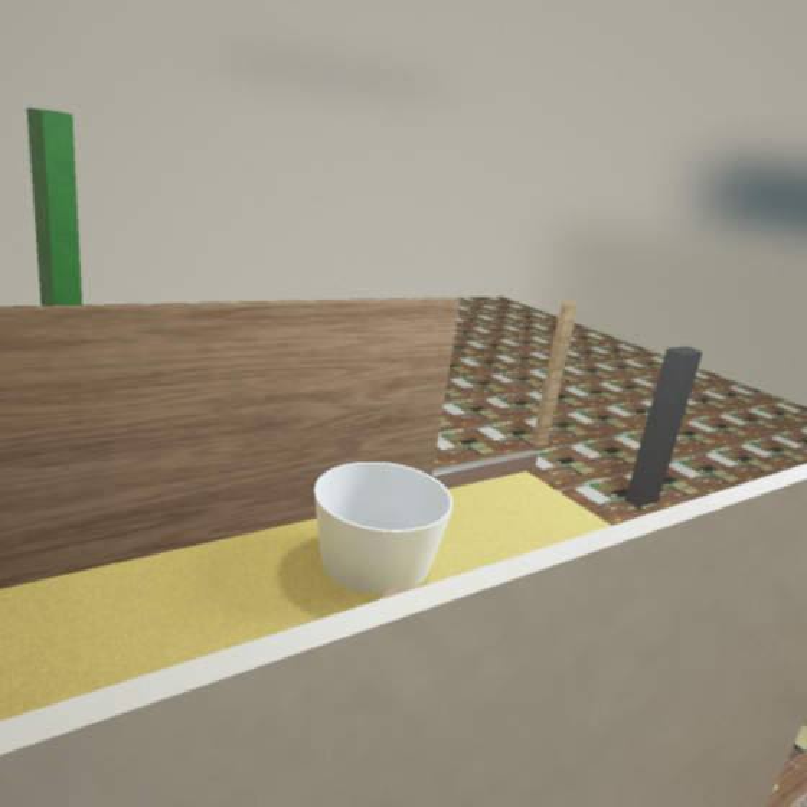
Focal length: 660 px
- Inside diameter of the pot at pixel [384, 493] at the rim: 22 cm
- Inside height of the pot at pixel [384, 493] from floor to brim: 13 cm
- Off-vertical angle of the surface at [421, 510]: 9 deg
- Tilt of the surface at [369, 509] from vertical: 10 deg
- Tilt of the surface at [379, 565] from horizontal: 80 deg
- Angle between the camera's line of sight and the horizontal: 21 deg
